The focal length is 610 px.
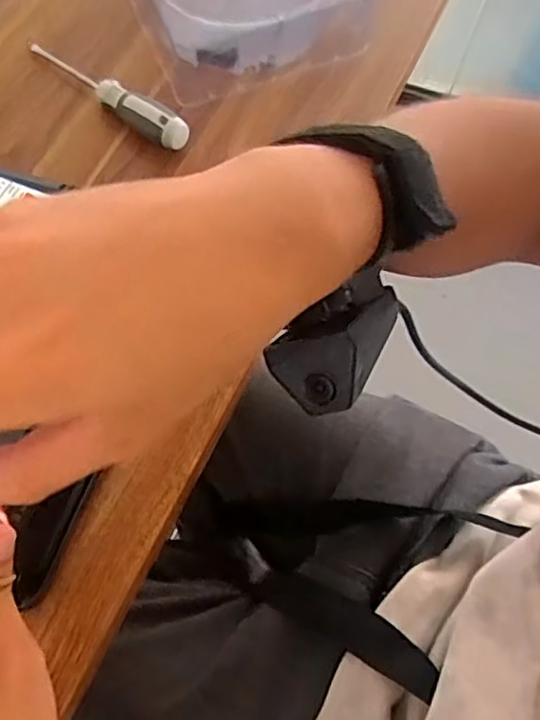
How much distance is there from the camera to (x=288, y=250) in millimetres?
170

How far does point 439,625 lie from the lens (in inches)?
16.44

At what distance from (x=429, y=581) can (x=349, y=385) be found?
271mm

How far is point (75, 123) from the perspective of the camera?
0.494m

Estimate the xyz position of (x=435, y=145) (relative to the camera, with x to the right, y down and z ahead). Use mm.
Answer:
(79, -109, 334)

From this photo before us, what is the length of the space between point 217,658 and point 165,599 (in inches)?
2.60

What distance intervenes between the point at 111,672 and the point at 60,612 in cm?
16.3

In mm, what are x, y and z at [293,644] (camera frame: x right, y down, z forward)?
(11, 230, 499)

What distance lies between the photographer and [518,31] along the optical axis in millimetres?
1421

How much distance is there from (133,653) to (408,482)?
0.867 ft

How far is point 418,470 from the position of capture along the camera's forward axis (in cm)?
55.0

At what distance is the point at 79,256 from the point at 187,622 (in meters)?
0.427

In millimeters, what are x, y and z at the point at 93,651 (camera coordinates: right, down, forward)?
(-100, 159, 320)

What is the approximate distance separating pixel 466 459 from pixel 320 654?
20.2 centimetres

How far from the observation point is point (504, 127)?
1.059ft

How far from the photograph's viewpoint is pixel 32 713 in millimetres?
202

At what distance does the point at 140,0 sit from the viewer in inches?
21.54

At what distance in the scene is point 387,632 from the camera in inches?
16.41
